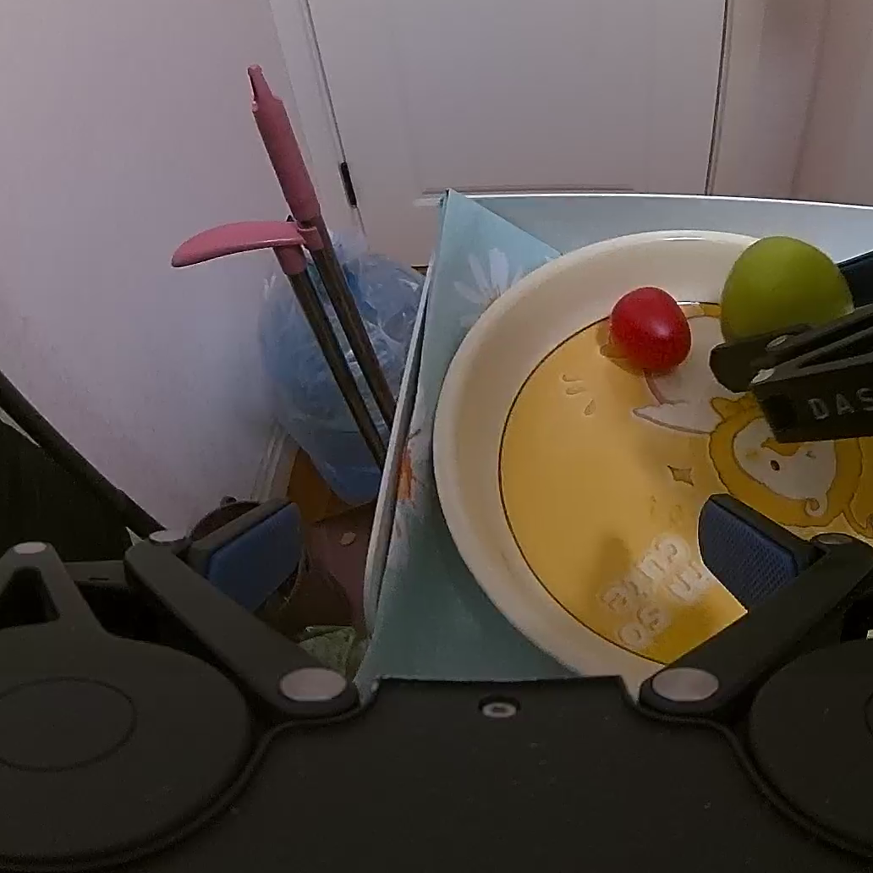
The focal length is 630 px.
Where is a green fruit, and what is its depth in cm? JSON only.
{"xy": [783, 291], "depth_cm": 20.3}
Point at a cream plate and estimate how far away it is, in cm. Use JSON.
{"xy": [474, 367], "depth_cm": 22.6}
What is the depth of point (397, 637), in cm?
17.1
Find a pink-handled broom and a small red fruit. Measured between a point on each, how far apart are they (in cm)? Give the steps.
Pink-handled broom: at (293, 181), depth ≈ 38.8 cm
Small red fruit: at (650, 331), depth ≈ 23.9 cm
Gap in the image plane ≈ 22.1 cm
Depth gap = 38.8 - 23.9 = 14.9 cm
Distance = sqrt(gap in the image plane^2 + depth gap^2) = sqrt(22.1^2 + 14.9^2) = 26.7 cm
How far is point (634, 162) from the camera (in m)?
1.213
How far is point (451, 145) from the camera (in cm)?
121.4
